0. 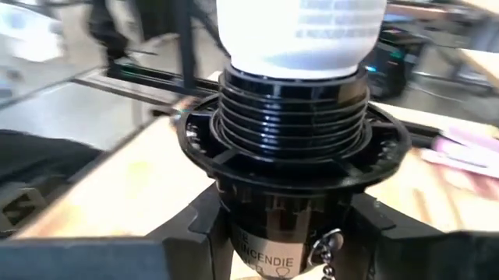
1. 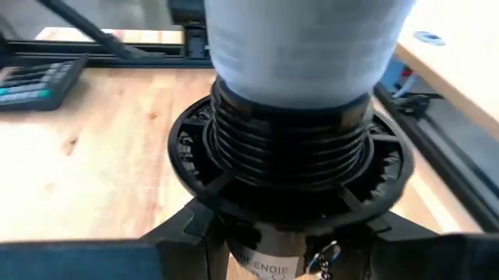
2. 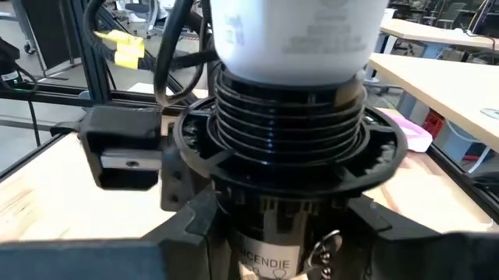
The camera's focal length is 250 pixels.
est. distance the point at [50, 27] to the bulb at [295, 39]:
349.4 cm
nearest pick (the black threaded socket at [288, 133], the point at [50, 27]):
the black threaded socket at [288, 133]
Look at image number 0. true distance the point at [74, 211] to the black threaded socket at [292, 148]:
41.0 cm
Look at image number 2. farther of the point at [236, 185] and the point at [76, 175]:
the point at [76, 175]
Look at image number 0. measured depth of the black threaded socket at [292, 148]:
6.2 cm
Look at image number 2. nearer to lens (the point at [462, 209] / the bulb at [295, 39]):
the bulb at [295, 39]
